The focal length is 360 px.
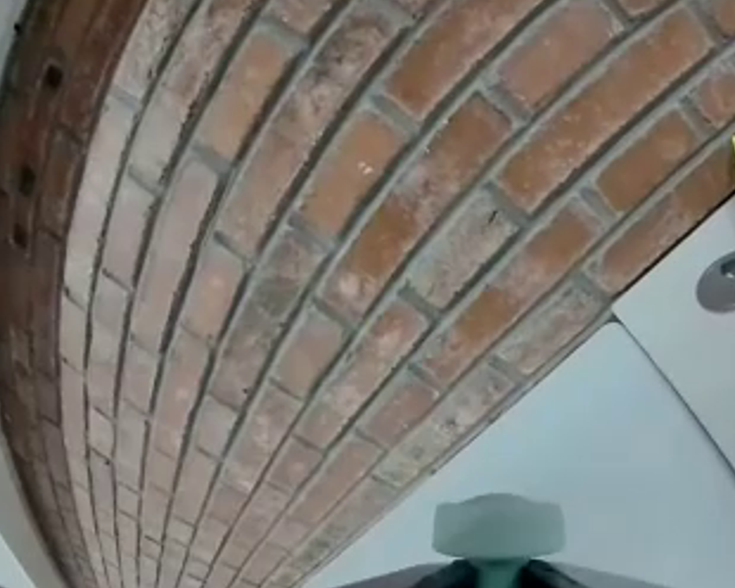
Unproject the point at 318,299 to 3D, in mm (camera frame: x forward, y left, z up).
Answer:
(376, 48, -5)

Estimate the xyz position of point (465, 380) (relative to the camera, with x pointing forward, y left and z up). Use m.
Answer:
(0.375, -0.104, -0.093)

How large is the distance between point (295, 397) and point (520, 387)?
0.867 feet

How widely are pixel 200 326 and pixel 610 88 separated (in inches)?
18.06

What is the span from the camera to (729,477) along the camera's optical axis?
0.111 meters

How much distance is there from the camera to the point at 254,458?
0.492 metres

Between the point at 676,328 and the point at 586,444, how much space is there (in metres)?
0.125

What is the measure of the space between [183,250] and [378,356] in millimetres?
229

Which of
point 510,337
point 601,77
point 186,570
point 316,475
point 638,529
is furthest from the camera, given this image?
point 186,570

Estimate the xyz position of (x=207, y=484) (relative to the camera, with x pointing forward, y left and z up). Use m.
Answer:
(0.543, 0.277, -0.284)

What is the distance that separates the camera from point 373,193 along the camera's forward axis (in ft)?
1.071

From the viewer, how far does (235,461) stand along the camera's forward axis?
50.3 cm

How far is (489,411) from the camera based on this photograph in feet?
1.259

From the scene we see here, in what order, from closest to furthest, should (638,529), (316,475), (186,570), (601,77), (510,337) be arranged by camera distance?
(638,529) < (601,77) < (510,337) < (316,475) < (186,570)

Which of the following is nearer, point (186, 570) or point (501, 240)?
point (501, 240)

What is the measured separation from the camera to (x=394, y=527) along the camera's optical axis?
1.461ft

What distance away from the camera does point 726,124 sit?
0.219 metres

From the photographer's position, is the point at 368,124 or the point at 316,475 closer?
the point at 368,124

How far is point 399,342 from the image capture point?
0.375 metres

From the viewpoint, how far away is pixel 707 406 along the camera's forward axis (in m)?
0.149

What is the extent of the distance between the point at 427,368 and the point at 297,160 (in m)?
0.236

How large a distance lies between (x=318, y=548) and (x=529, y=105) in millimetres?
715

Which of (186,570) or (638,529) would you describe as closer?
(638,529)
